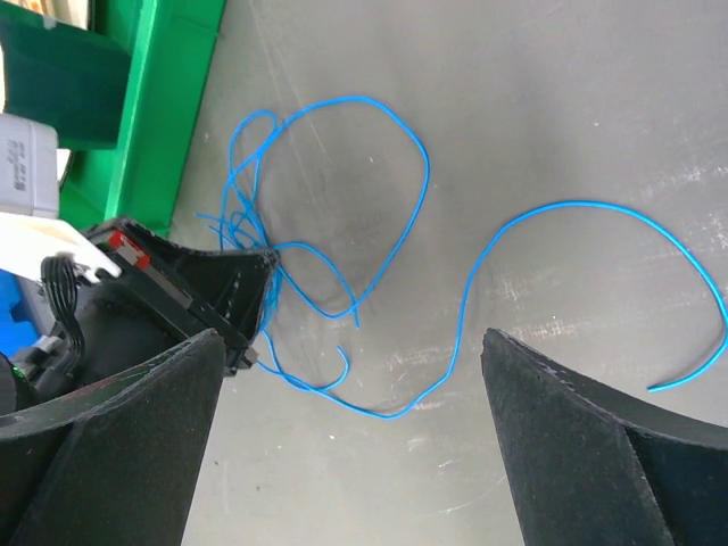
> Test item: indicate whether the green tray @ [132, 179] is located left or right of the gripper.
left
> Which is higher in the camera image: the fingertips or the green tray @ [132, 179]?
the green tray @ [132, 179]
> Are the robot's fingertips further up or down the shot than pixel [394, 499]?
up
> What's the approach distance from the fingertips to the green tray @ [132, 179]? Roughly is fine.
0.16 metres
